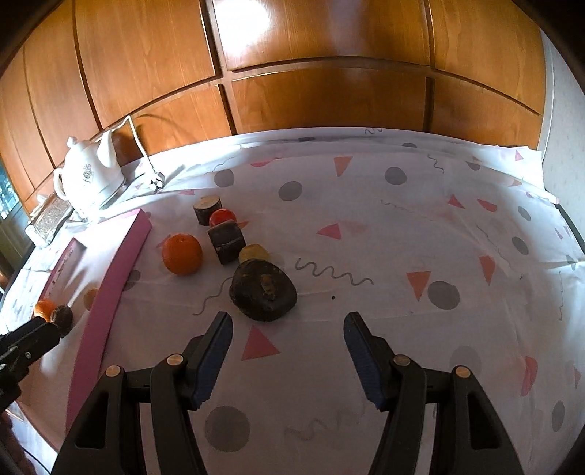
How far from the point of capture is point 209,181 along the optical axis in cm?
30.2

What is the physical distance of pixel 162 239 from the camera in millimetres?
241

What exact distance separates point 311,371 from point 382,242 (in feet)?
0.435

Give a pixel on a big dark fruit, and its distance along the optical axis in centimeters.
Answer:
(262,291), 15.3 centimeters

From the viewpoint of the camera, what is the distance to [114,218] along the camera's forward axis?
9.72 inches

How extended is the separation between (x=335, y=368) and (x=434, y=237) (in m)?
0.162

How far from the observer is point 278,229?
0.230 m

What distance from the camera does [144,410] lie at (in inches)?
4.35

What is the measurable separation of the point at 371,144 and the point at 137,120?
1.686ft

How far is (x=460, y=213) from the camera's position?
8.36 inches

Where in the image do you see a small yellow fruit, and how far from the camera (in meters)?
(253, 252), 0.183 meters

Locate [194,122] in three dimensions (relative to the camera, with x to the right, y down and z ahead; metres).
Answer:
(-0.196, -0.277, 0.385)

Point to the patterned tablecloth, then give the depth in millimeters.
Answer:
[439, 255], 177 millimeters

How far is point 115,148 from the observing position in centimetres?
41.7

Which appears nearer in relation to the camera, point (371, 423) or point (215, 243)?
point (371, 423)

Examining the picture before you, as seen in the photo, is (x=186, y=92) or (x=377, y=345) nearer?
(x=377, y=345)

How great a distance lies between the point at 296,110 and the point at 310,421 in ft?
1.461

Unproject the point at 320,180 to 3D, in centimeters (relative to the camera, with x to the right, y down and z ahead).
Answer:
(4.1, -9.3, 27.1)

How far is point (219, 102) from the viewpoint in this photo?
0.353 m

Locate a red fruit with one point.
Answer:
[222,217]

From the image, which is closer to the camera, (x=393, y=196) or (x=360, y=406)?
(x=360, y=406)
